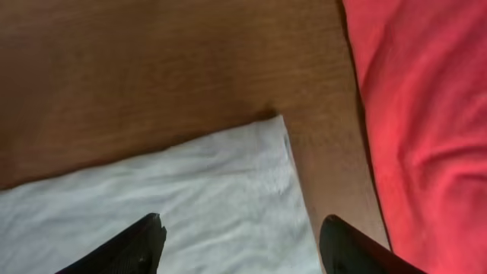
In the gripper's forward direction, the gap from the tips to the fabric located at [218, 183] measures 3 in.
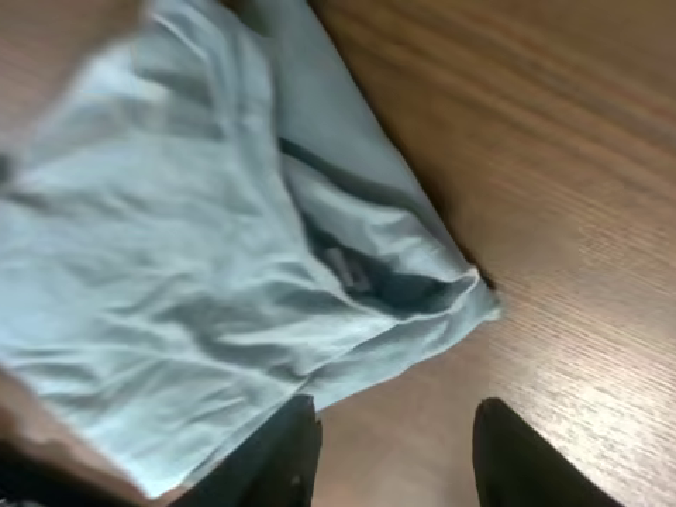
In the gripper's forward direction, the gap from the tips to the fabric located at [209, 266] measures 5 in.
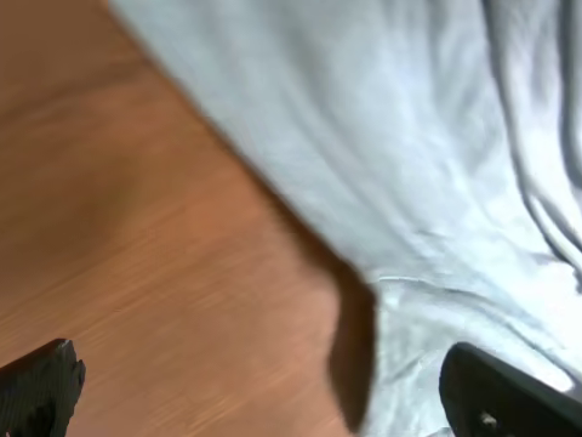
In the gripper's forward direction, the gap from the tips to the fabric located at [437, 119] measures 6 in.
